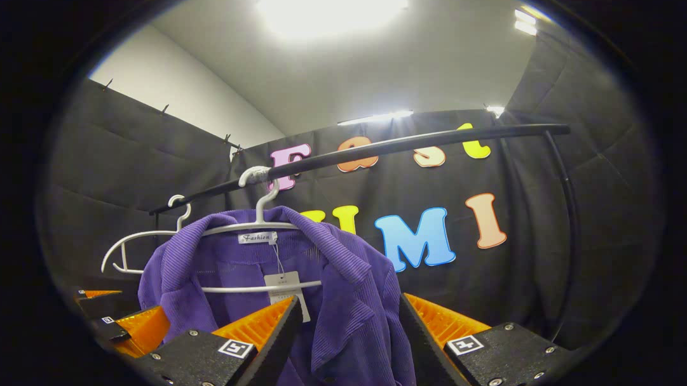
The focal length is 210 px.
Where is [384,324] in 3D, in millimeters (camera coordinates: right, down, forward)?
(61, 227, 246)

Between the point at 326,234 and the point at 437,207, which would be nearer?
the point at 326,234

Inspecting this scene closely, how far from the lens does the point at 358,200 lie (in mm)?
1009

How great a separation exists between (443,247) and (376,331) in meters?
0.737

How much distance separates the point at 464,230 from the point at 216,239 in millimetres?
965

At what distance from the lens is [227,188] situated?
296mm

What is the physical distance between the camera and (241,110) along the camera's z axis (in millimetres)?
1916

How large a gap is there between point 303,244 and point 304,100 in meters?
2.529

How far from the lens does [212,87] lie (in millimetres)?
1486

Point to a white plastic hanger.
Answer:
(262, 224)

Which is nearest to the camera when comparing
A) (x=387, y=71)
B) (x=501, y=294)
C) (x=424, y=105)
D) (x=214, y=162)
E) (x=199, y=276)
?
(x=199, y=276)

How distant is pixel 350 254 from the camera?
25.1 centimetres

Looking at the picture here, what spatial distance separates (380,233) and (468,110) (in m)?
1.076

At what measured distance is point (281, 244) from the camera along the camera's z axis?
0.266 meters

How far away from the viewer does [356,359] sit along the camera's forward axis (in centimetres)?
20.8

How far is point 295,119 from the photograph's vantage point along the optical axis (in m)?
2.657

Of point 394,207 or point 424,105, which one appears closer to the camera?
point 394,207

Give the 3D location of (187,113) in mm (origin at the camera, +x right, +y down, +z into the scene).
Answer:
(-1321, -790, 1220)
